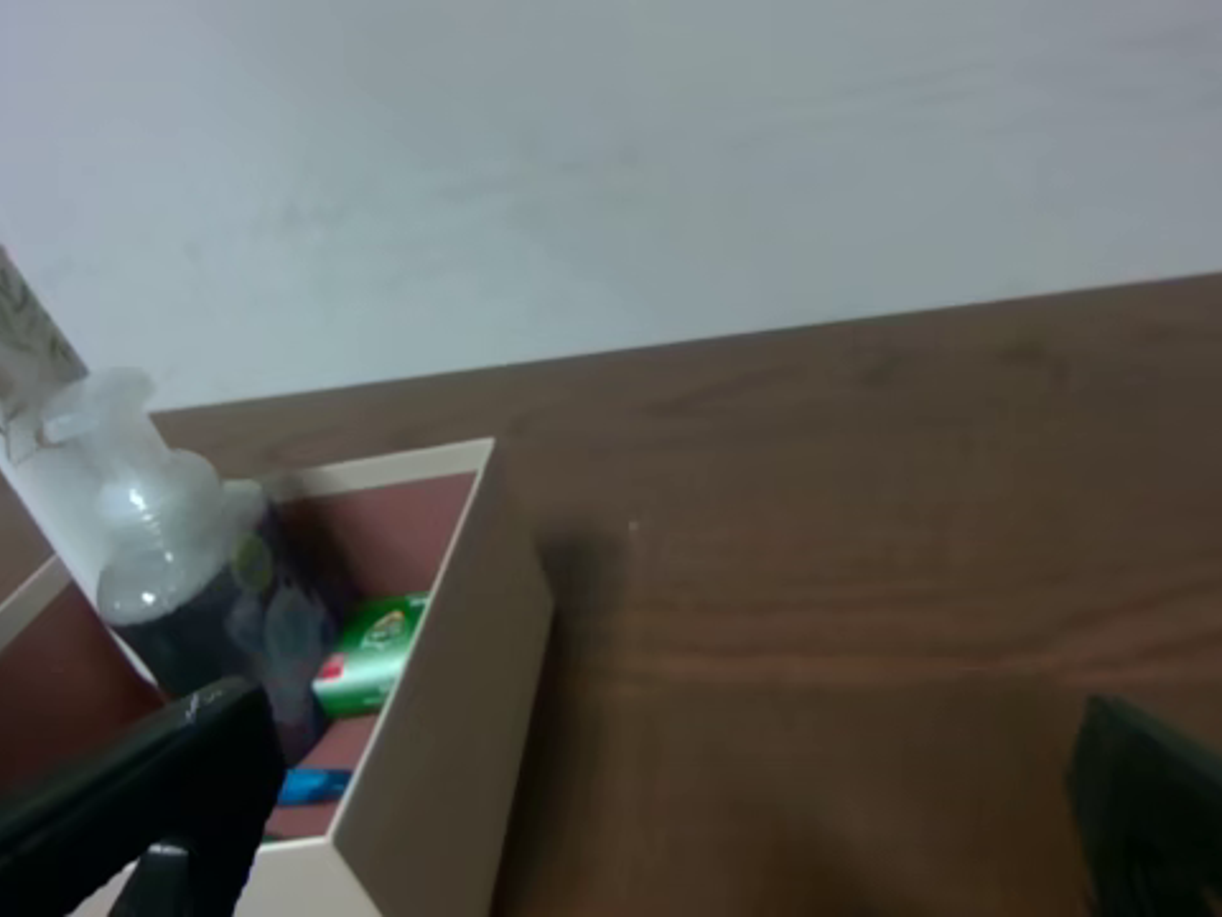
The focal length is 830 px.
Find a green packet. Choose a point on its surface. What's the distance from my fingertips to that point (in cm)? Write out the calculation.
Where the fingertips would meet: pixel (660, 758), depth ≈ 9.5 cm
Green packet: pixel (355, 678), depth ≈ 33.9 cm
Ahead = object depth − fingertip depth = 33.9 − 9.5 = 24.4 cm
Right of the fingertips ≈ -12.6 cm
Down from the fingertips ≈ 5.7 cm
Straight-line distance = √(ahead² + right² + down²) = √(24.4² + (-12.6)² + 5.7²) = 28.0 cm
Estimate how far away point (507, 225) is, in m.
0.607
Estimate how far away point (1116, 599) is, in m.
0.322
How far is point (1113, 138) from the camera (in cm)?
50.9
